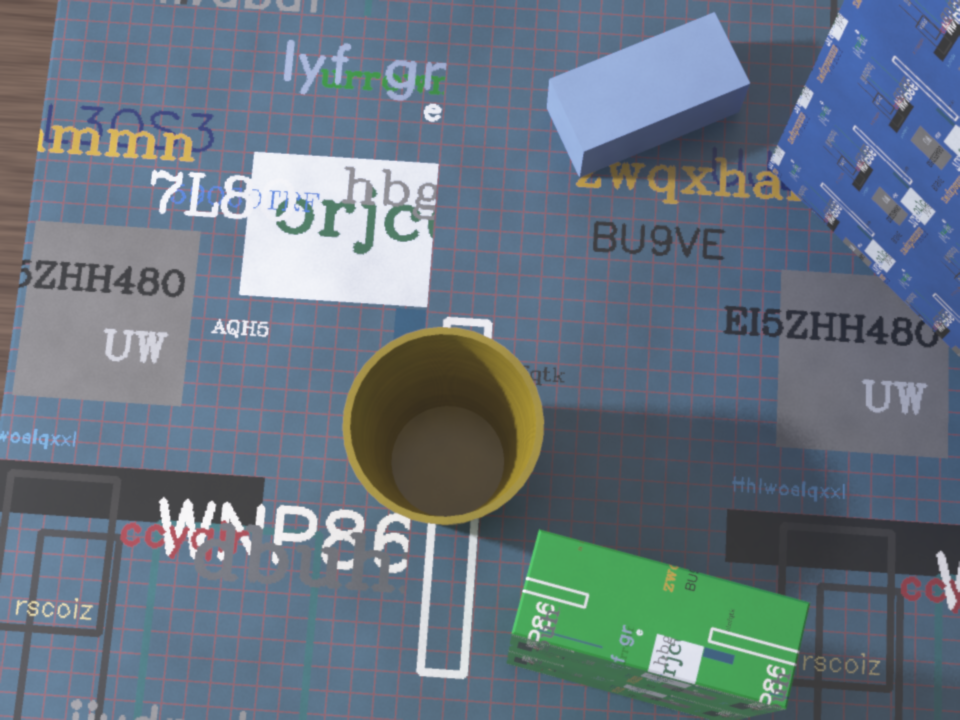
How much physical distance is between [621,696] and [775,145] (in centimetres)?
26.3

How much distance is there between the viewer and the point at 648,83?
76.8cm

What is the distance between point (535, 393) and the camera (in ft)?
2.23

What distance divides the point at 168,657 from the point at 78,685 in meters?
0.04

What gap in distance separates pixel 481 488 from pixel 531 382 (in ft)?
0.29

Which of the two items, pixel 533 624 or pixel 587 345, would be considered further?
pixel 587 345

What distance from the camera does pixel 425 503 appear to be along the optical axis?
0.75 meters

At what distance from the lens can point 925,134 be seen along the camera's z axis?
64.7 cm

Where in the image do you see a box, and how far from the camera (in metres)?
(656, 631), 0.582 metres

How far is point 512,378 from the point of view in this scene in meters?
0.69

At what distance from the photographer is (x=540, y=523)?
756 mm

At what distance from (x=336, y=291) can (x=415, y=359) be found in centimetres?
9.0

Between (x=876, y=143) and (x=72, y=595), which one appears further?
(x=72, y=595)

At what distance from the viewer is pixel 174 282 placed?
78.3 centimetres

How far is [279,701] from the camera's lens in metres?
0.74

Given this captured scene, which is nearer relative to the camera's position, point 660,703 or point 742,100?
point 660,703

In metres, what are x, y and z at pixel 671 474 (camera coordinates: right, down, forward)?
(0.085, 0.051, 0.761)

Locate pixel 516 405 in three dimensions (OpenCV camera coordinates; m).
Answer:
(0.015, 0.019, 0.710)
